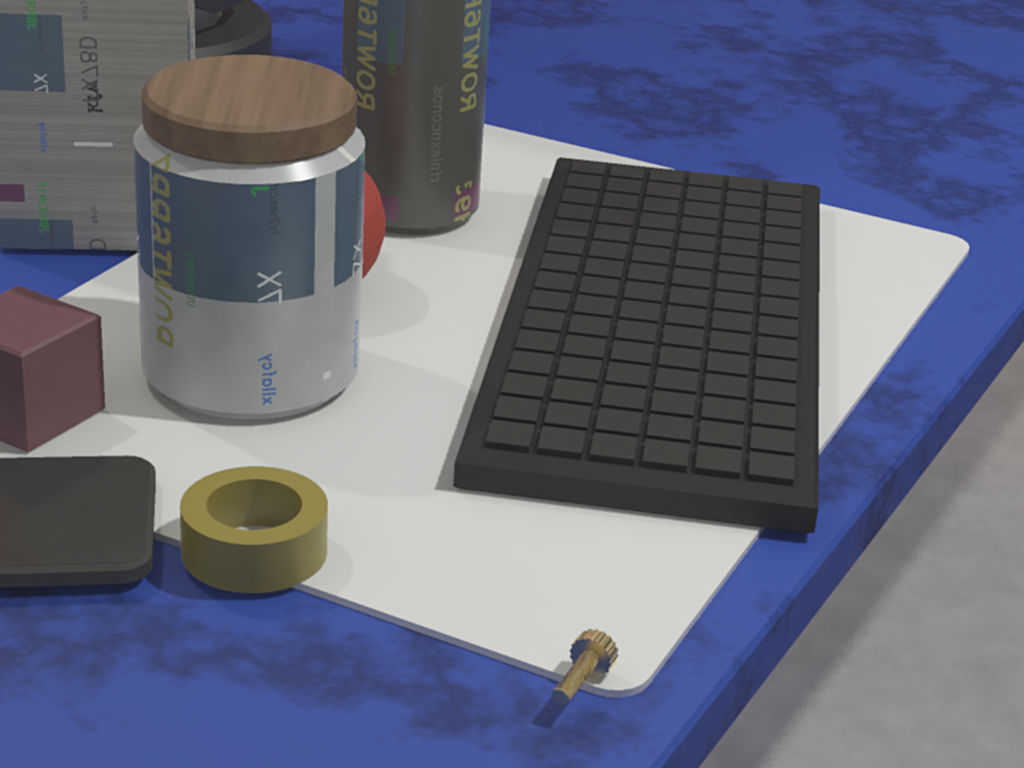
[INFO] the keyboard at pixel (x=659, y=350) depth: 77.1 cm
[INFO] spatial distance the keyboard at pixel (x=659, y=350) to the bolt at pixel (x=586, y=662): 20.8 cm
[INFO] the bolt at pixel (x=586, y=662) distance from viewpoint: 59.3 cm
